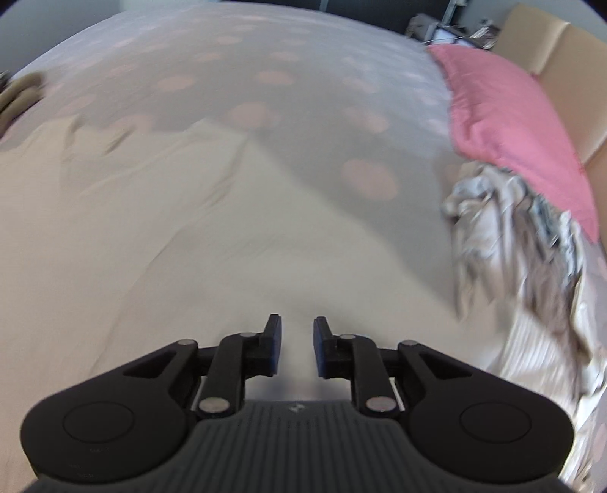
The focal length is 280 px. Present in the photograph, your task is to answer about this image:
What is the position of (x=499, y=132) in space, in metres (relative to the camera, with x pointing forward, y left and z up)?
(0.429, -0.405, 0.250)

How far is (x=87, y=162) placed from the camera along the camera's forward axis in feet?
0.881

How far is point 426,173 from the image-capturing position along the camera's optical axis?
0.373m

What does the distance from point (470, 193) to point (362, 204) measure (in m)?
0.135

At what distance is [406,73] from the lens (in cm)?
62.2

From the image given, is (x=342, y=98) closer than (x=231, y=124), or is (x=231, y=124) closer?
(x=231, y=124)

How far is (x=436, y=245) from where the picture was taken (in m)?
0.301

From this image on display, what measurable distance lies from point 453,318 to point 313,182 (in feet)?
0.690

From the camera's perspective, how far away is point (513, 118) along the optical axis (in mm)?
430

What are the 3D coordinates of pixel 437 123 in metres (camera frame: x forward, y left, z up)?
(0.482, -0.280, 0.269)

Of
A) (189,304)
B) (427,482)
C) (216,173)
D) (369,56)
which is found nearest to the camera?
(427,482)

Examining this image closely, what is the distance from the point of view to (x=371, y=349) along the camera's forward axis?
9.1cm

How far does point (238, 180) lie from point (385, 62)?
26.13 inches

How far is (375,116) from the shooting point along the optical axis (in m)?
0.431

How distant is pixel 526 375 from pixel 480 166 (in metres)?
0.249

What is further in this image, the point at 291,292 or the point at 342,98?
the point at 342,98

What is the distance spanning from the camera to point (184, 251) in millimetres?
232

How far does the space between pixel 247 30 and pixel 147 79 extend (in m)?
0.417

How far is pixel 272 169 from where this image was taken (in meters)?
0.311

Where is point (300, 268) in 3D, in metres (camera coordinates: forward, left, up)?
(0.251, -0.001, -0.011)

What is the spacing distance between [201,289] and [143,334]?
60 mm

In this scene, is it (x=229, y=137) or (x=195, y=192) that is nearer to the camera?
(x=195, y=192)

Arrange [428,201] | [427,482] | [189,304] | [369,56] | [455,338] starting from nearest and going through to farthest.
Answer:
[427,482] < [189,304] < [455,338] < [428,201] < [369,56]
